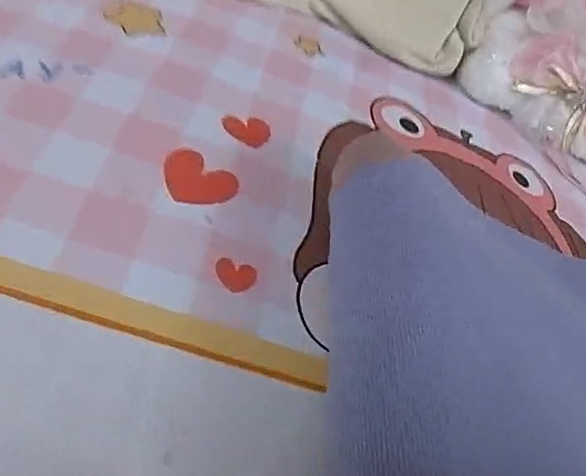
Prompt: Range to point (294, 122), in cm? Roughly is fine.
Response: 32 cm

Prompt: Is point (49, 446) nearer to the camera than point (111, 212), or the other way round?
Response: Point (49, 446)

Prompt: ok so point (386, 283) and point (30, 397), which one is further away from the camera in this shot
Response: Point (386, 283)

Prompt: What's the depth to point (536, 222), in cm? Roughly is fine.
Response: 37 cm

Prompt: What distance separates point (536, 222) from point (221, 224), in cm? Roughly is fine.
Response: 21 cm

